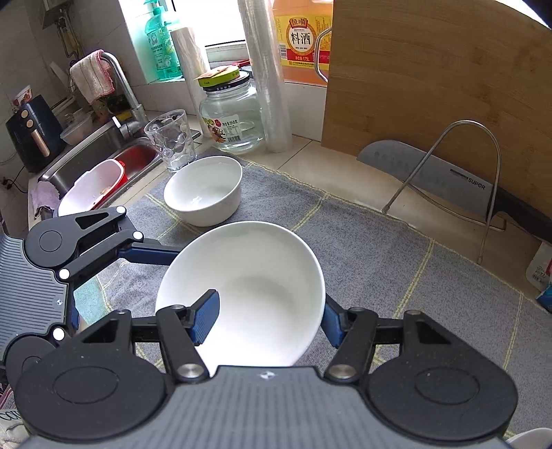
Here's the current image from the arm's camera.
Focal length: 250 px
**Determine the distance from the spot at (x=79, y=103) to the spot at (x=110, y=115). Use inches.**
18.4

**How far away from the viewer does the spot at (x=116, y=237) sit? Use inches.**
6.1

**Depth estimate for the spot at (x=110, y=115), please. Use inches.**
31.6

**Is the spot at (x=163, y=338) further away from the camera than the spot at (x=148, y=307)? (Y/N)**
N

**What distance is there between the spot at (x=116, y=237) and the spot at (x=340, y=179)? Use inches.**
11.8

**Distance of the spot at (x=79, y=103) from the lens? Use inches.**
37.8

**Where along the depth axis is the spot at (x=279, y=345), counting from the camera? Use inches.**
5.5

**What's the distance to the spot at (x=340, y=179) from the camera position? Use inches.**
13.9

